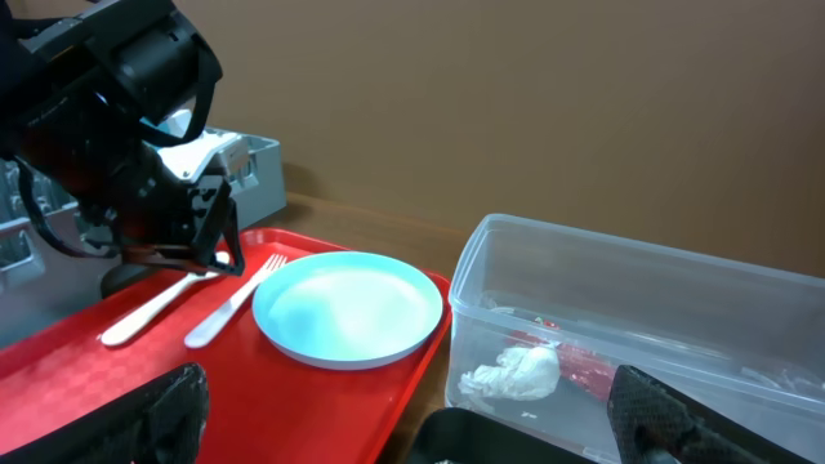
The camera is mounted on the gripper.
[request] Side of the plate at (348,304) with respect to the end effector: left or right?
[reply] Left.
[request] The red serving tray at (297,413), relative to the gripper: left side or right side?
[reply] Left.
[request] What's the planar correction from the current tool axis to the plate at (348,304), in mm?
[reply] Left by 63 mm, down by 176 mm.
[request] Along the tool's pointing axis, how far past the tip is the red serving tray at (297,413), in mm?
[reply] 150 mm.
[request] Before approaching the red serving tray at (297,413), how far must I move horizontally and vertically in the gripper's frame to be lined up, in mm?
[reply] Left by 83 mm, down by 178 mm.
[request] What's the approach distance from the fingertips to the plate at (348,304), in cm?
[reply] 28.6 cm.
